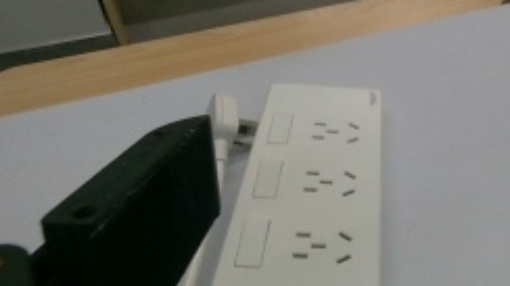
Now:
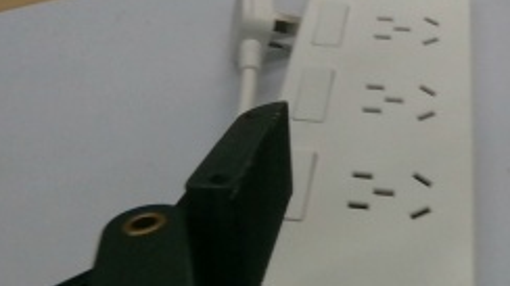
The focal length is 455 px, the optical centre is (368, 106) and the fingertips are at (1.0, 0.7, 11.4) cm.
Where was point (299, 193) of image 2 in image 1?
[258, 248]
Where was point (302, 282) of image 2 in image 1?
out of view
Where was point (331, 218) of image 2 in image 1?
[280, 264]
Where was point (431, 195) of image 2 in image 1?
[351, 247]
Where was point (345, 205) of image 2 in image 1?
[291, 255]
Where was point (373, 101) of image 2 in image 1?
[311, 183]
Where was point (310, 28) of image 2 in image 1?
[265, 130]
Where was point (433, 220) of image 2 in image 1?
[352, 264]
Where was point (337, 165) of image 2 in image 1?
[285, 228]
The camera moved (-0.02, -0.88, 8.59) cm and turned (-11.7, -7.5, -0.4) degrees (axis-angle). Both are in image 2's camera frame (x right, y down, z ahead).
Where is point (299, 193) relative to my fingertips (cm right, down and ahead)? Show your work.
Same point in image 1: (258, 248)
Lens distortion: small
Corrected for the turn = (258, 248) rotated by (11.7, 7.5, 0.4) degrees = (322, 148)
Shift in y = 148 - 193 = -45 px
Pixels from centre = 148 - 106 = 42 px
Depth = (focal length × move down - pixels from centre × move ahead) / shift = (455 × (-0.88) - 42 × 8.59) / (-45) = (-400.4 - 360.78) / (-45) = -761.18 / (-45) = 16.9 cm
Right of the camera = (x - centre x) × depth / focal length = (299 - 368) × 16.9 / 455 = -2.6 cm
Down from the camera = (y - centre y) × depth / focal length = (193 - 106) × 16.9 / 455 = 3.2 cm
From the fingertips = (right, down, depth) - fingertips = (-2.6, 3.2, 16.9) - (1.0, 0.7, 11.4) = (-3.6, 2.5, 5.5) cm
Would the fingertips close on that exact spot? no
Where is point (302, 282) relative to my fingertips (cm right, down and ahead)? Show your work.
Same point in image 1: out of view, so can't triangulate
Depth ≈ 15.5 cm
Right of the camera = (x - centre x) × depth / focal length = (302 - 368) × 15.5 / 455 = -2.2 cm
Down from the camera = (y - centre y) × depth / focal length = (282 - 106) × 15.5 / 455 = 6.0 cm
From the fingertips = (right, down, depth) - fingertips = (-2.2, 6.0, 15.5) - (1.0, 0.7, 11.4) = (-3.2, 5.3, 4.1) cm
Would the fingertips close on that exact spot? no
